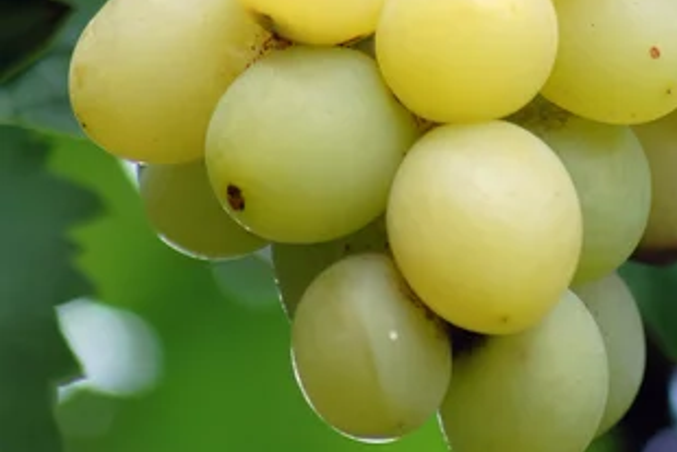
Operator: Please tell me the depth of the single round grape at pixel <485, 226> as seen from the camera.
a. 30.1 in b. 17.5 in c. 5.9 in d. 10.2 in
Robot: d
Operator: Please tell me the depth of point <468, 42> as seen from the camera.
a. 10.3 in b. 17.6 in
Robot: a
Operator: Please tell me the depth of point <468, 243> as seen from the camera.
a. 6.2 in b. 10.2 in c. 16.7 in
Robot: b
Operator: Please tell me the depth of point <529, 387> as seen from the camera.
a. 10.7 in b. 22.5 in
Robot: a
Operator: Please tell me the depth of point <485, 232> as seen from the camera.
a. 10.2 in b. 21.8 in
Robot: a
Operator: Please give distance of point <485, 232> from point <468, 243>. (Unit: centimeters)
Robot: 0.2 cm
